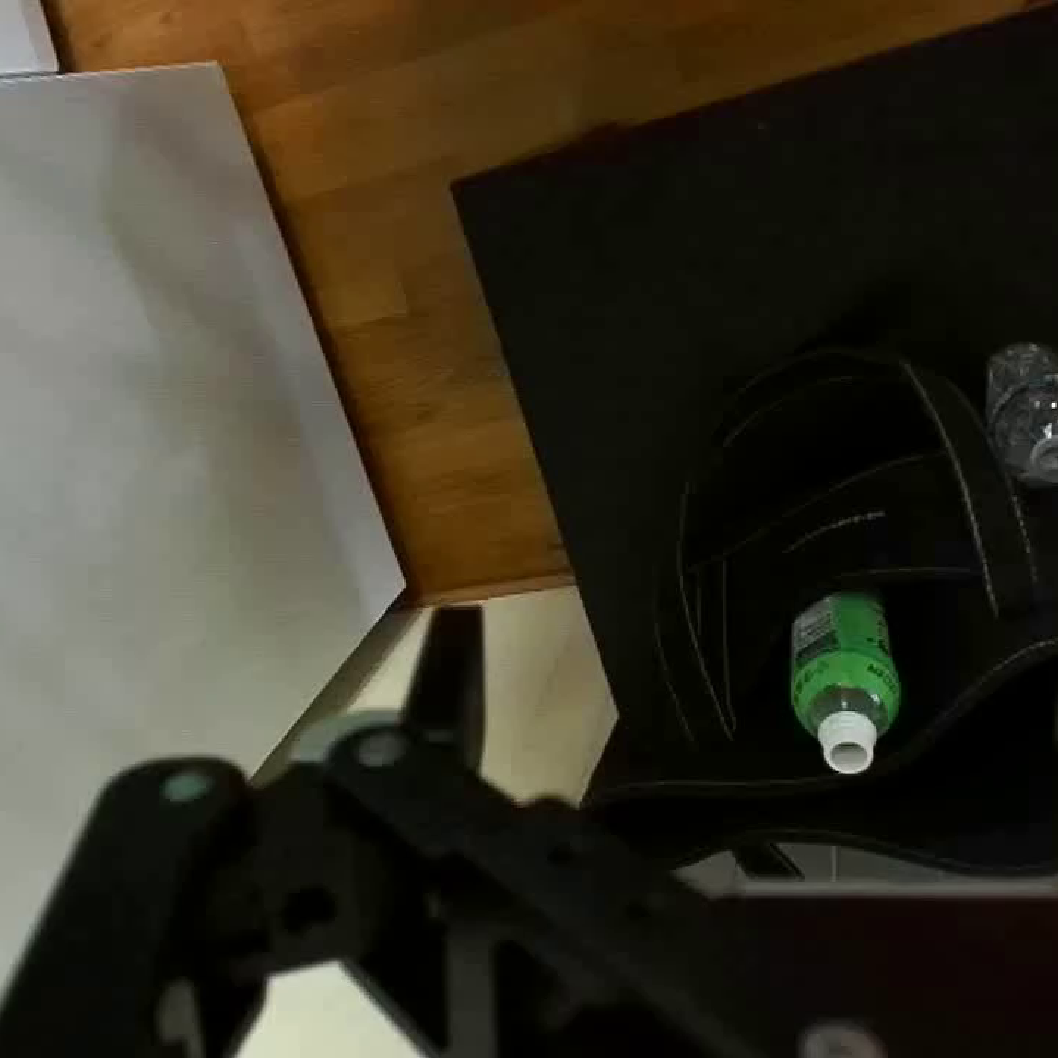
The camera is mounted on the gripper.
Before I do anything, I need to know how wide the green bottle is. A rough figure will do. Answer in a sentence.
From the image, the width of the green bottle is estimated at 66 mm.
